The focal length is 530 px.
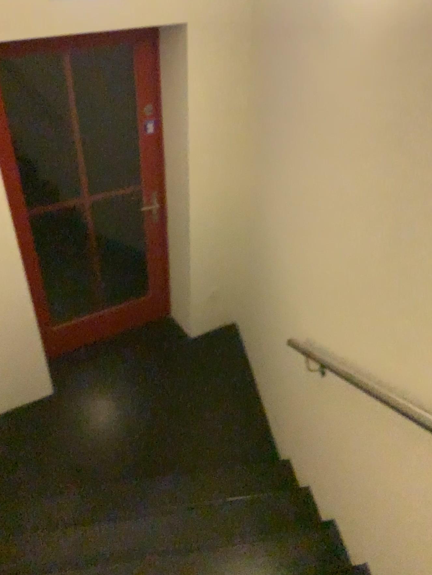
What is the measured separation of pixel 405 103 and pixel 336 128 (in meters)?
0.48

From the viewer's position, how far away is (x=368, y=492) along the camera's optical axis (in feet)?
6.14

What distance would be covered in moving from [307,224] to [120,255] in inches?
101

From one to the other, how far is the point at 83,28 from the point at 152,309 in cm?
208

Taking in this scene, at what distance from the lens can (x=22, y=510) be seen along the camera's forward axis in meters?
2.48

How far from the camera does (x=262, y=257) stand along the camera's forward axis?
3062 millimetres

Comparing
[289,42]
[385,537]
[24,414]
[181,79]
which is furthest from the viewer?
[24,414]

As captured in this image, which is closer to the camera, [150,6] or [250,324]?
[150,6]

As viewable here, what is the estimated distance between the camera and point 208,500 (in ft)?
8.24

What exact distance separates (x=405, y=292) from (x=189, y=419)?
80.9 inches

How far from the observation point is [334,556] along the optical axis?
6.69 ft

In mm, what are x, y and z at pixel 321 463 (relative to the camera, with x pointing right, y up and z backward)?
(475, -794, -2380)

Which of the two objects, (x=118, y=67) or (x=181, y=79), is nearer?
(x=181, y=79)

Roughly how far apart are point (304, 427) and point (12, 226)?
69.6 inches

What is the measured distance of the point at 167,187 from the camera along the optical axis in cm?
339

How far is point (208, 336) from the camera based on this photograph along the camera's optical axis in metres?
3.89

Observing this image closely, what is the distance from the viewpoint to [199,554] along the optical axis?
2.12m

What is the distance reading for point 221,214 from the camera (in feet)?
11.3

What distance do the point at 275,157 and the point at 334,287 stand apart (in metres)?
0.91

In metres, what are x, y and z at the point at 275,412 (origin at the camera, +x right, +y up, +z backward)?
(0.35, -0.74, -3.14)

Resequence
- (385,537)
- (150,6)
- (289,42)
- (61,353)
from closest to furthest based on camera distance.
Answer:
(385,537) < (289,42) < (150,6) < (61,353)

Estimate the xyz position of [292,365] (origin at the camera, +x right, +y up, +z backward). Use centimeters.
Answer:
(39, -40, -267)

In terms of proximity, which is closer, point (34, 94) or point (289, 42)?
point (289, 42)
